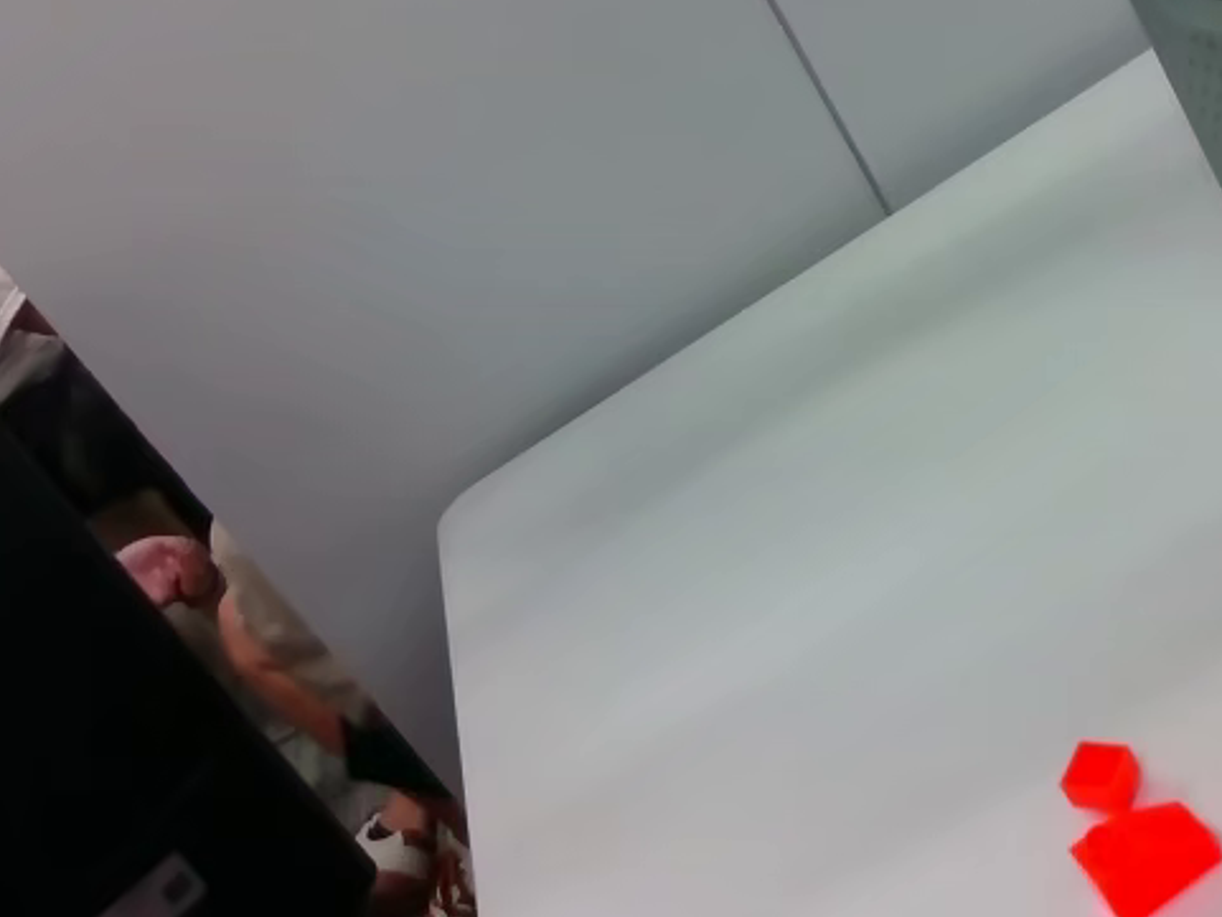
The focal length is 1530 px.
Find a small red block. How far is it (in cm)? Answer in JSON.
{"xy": [1101, 778], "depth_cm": 41.8}
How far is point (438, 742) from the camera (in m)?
0.90
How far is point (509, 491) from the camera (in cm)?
79.7
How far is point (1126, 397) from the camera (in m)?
0.58
